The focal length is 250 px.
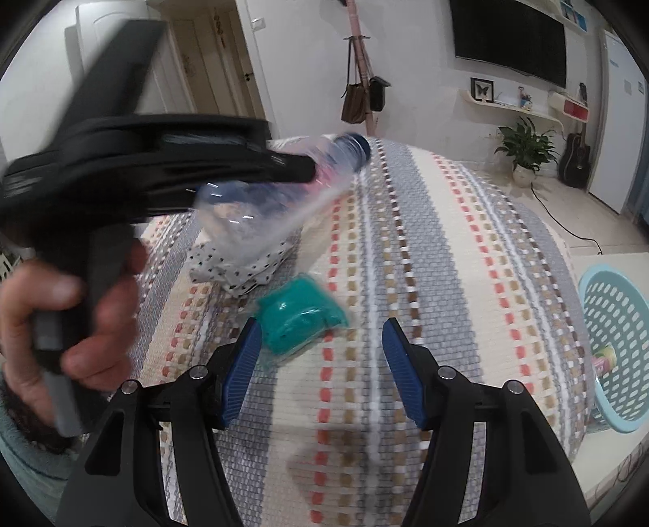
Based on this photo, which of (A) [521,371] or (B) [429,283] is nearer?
(A) [521,371]

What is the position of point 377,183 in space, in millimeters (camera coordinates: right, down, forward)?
(56, -85, 254)

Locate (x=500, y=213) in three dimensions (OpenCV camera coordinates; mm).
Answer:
(168, -48, 192)

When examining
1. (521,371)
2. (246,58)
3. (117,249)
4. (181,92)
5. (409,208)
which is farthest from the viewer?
(246,58)

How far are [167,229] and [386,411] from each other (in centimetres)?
31.8

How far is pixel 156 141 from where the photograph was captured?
60 mm

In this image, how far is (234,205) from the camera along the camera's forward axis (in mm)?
132

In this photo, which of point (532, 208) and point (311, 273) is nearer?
point (311, 273)

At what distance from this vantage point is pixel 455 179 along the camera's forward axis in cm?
23.3

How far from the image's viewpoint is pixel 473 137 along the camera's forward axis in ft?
4.77

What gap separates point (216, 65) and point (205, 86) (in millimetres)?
311

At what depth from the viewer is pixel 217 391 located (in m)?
0.07

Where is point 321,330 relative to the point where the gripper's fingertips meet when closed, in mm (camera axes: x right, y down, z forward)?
(-3, 3, 15)

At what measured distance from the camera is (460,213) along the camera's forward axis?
203 millimetres

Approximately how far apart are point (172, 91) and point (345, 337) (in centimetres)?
231.7

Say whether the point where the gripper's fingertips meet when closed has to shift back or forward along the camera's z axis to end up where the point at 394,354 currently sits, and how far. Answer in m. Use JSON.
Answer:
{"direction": "back", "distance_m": 0.032}

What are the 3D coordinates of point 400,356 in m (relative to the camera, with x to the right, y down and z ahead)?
(0.030, 0.037, 0.091)

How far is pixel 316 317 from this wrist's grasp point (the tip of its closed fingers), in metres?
0.01

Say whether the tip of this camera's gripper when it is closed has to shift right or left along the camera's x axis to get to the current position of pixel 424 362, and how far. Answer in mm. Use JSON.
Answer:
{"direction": "right", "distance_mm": 36}

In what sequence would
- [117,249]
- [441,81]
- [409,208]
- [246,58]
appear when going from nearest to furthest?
[117,249] → [409,208] → [441,81] → [246,58]

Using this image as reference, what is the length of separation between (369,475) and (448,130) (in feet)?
6.41

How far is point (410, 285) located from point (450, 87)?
1804 millimetres

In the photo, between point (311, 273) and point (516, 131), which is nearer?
point (311, 273)

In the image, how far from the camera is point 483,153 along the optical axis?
4.989ft

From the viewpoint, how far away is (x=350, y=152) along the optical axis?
0.19 m

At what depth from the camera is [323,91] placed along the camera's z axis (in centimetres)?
138.9

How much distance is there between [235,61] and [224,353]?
354.0 centimetres
